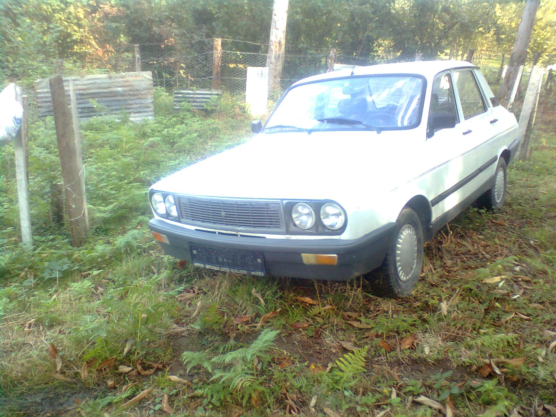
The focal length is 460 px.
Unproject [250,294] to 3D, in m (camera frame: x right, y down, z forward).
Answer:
(-0.20, 0.64, 3.39)

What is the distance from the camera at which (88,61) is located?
52.1 ft

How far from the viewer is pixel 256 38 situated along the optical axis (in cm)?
1811

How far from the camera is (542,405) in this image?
2299 millimetres

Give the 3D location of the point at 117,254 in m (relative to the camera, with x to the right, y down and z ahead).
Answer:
(-1.48, 0.42, 4.24)

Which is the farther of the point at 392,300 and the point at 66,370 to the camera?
the point at 392,300

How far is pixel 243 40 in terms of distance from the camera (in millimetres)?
18078

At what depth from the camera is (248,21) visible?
17594mm

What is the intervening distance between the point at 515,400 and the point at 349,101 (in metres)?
2.60

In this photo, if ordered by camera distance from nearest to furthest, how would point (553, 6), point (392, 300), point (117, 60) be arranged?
point (392, 300) → point (117, 60) → point (553, 6)

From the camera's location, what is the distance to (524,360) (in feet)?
8.57

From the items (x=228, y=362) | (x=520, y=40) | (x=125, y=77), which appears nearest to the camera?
(x=228, y=362)

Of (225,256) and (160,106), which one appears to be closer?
(225,256)

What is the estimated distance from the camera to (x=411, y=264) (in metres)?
3.41

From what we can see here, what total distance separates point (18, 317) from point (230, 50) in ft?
53.0

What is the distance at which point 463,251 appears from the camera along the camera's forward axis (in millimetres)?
4246

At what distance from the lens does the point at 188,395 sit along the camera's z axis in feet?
8.16

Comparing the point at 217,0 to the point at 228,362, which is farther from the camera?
the point at 217,0

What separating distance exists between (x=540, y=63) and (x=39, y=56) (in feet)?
83.3

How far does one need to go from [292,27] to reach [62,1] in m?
8.43

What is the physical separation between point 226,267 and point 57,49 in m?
15.3

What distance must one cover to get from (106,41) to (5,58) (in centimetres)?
414

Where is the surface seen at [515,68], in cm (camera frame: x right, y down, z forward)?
(543, -320, 1052)
